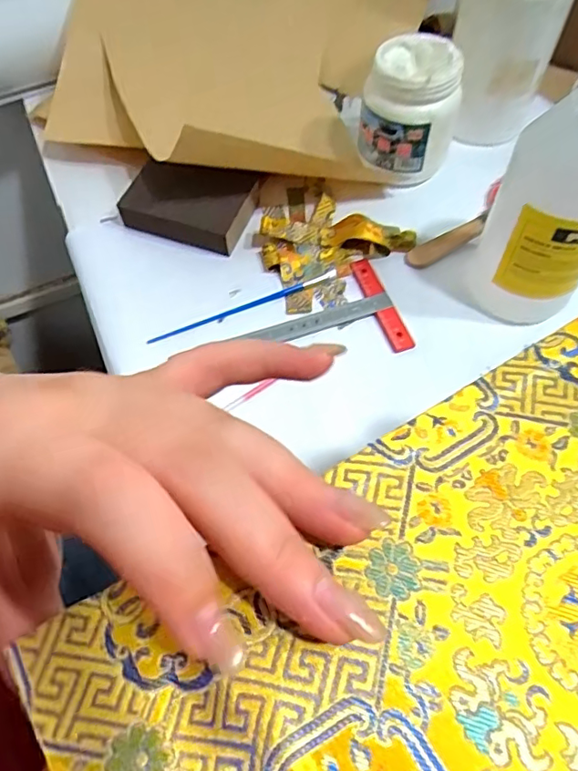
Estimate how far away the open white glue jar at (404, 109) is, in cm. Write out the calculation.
Edges: (432, 34), (397, 185)
Real size ≈ 12.8 cm
Size in pixels = √((432 - 397)² + (185 - 34)²) = 155 px
Focal length ≈ 560 px
Depth = focal length × real size / size in pixels = 560 × 12.8 / 155 = 46.2 cm
